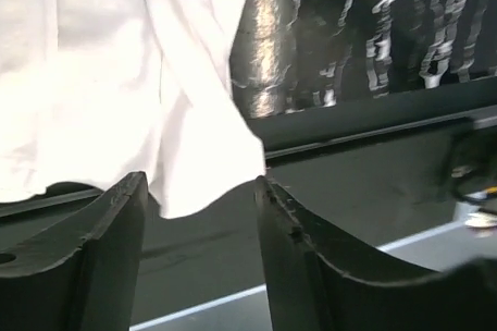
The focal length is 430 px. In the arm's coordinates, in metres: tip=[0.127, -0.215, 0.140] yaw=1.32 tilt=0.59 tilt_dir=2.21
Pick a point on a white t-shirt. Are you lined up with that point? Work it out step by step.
White t-shirt: at (48, 12)
Where the gripper would land: (121, 83)
Error right in the picture ≈ -0.037 m
Error up in the picture ≈ 0.043 m
Picture right, in the arm's axes = (cos(yaw), sin(yaw)) = (cos(1.32), sin(1.32)) = (0.248, 0.969)
Picture up, in the arm's axes = (-sin(yaw), cos(yaw)) = (-0.969, 0.248)
Move = error right × picture right + error up × picture up = -0.037 × (0.248, 0.969) + 0.043 × (-0.969, 0.248) = (-0.051, -0.025) m
Target = tip + move = (0.127, -0.215) + (-0.051, -0.025) = (0.076, -0.240) m
Length of the move = √((-0.051)² + (-0.025)²) = 0.057 m
Lined up (within 0.02 m)? 0.057 ≥ 0.02, so no
